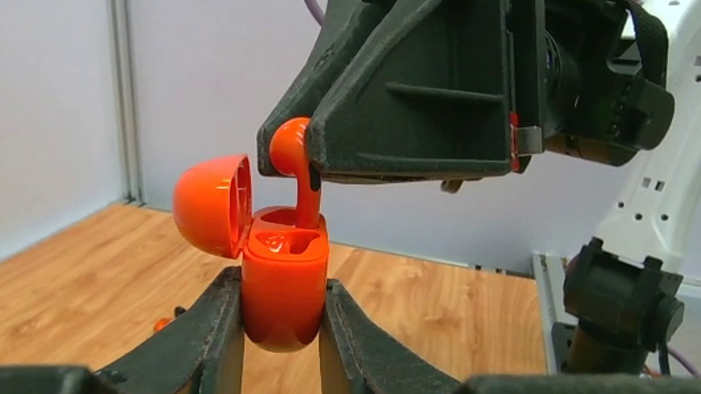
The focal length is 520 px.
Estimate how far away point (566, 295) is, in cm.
48.0
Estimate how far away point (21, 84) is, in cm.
74.7
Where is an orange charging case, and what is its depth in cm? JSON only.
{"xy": [280, 242], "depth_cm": 12.3}
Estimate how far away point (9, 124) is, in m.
0.741
